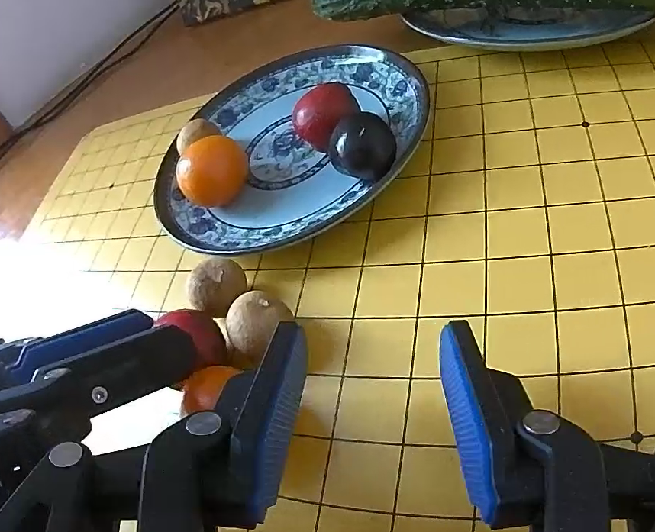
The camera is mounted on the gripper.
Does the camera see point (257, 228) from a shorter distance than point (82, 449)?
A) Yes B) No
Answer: B
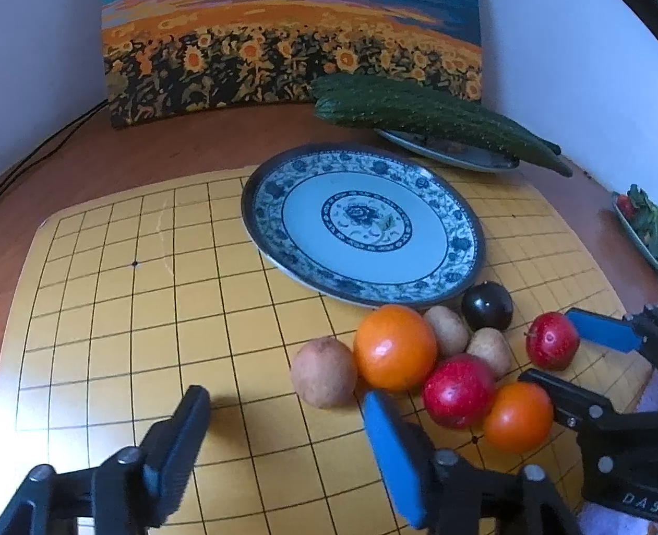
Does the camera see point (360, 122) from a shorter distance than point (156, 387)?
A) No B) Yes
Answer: A
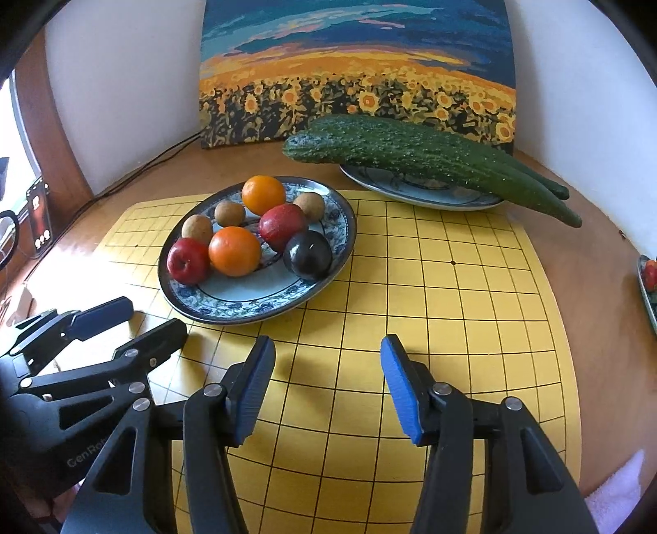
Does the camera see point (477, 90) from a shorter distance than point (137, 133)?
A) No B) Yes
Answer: B
